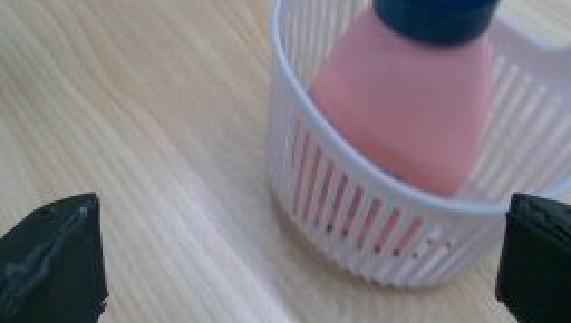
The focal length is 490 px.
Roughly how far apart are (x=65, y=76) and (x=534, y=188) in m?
0.270

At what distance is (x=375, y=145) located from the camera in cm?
17.6

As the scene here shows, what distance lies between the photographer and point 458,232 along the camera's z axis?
166mm

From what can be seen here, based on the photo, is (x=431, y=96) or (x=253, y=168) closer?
(x=431, y=96)

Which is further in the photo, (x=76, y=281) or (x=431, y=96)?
(x=431, y=96)

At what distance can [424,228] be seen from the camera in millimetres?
165

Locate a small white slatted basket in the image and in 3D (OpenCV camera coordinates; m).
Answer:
[366, 228], at (0.031, 0.026, 0.186)

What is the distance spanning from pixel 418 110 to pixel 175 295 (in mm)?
136

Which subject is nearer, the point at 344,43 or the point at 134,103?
the point at 344,43

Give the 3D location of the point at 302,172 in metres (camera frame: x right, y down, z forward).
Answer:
(0.007, 0.005, 0.200)

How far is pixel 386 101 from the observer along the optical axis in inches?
6.58

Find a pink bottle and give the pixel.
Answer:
(404, 99)

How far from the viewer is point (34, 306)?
6.5 centimetres

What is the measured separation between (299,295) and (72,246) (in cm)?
16.0

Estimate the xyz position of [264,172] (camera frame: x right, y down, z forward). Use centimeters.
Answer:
(-1.2, 0.6, 26.5)

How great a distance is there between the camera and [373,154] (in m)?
0.179

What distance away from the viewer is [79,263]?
0.079 meters

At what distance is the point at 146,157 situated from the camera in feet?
0.878

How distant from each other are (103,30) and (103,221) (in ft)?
0.503
